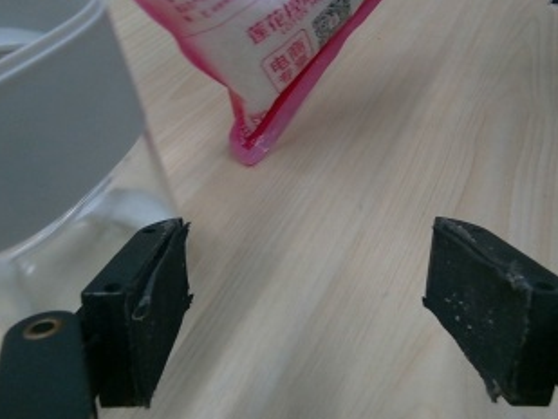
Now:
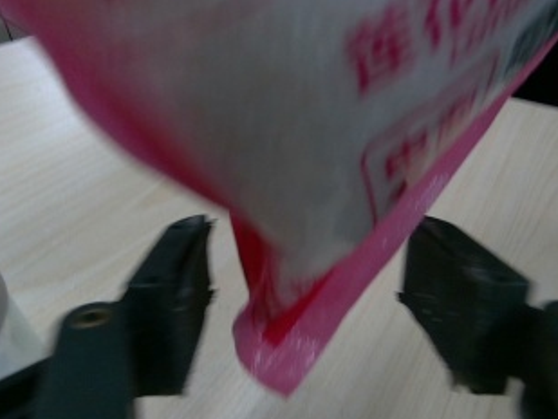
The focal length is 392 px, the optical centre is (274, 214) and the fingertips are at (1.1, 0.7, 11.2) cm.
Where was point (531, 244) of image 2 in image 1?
[496, 90]
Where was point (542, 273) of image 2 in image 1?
[503, 108]
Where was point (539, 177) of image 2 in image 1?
[504, 40]
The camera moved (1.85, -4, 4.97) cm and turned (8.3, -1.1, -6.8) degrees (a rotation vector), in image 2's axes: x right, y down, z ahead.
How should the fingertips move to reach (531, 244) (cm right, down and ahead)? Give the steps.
Match in image 1: (496, 90)
Lens distortion: small
Without the rotation = (496, 90) rotated by (-8.3, 1.1, 6.8) degrees = (509, 176)
Disparity in y = 176 − 244 = -68 px
Pixels from centre = 176 − 214 = -38 px
Depth = (focal length × move down − pixels from centre × move ahead) ÷ disparity = (392 × (-4) − (-38) × 4.97) ÷ (-68) = (-1568 − (-188.86)) ÷ (-68) = -1379.14 ÷ (-68) = 20.3 cm
Right of the camera ≈ 13.5 cm
Down from the camera ≈ 1.6 cm
From the fingertips = (right, down, depth) − fingertips = (13.5, 1.6, 20.3) − (1.1, 0.7, 11.2) = (12.4, 0.9, 9.1) cm
Between the fingers? no
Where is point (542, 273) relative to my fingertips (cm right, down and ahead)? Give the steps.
Match in image 1: (503, 108)
Lens distortion: small
Without the rotation = (503, 108) rotated by (-8.3, 1.1, 6.8) degrees = (515, 194)
Disparity in y = 194 − 273 = -79 px
Pixels from centre = 194 − 214 = -20 px
Depth = (focal length × move down − pixels from centre × move ahead) ÷ disparity = (392 × (-4) − (-20) × 4.97) ÷ (-79) = (-1568 − (-99.4)) ÷ (-79) = -1468.6 ÷ (-79) = 18.6 cm
Right of the camera ≈ 12.9 cm
Down from the camera ≈ 2.9 cm
From the fingertips = (right, down, depth) − fingertips = (12.9, 2.9, 18.6) − (1.1, 0.7, 11.2) = (11.8, 2.2, 7.4) cm
Between the fingers? no
